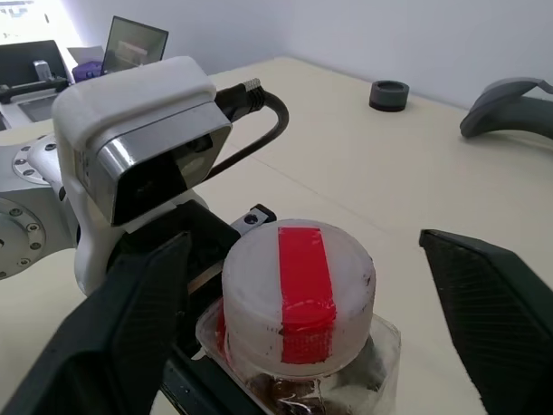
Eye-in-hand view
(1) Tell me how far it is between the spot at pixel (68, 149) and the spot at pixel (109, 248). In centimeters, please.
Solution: Just about 5.5 centimeters.
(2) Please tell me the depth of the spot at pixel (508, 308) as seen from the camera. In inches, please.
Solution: About 2.7 inches.
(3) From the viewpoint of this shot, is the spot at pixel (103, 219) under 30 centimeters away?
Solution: yes
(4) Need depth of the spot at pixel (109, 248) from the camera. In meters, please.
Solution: That's 0.147 meters.
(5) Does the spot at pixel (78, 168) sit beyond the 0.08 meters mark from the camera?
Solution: yes
